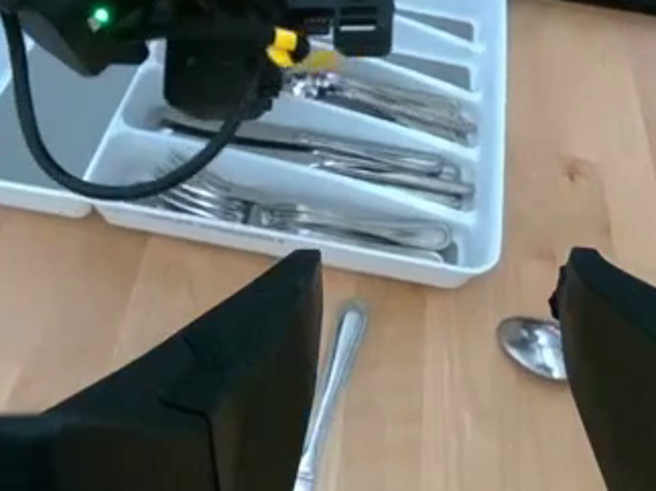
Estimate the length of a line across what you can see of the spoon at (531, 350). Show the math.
True size ≈ 3.5 cm
Edge pixels: (531, 319), (531, 372)
Apparent size = 372 − 319 = 53 px
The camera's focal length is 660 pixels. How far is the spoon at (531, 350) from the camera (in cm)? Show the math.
Depth = focal length × true size / apparent size = 660 × 3.5 / 53 = 43.6 cm
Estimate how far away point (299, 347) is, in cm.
8.5
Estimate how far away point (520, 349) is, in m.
0.421
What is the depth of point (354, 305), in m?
0.426
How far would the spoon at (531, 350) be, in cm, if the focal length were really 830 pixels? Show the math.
Depth = focal length × true size / apparent size = 830 × 3.5 / 53 = 54.8 cm
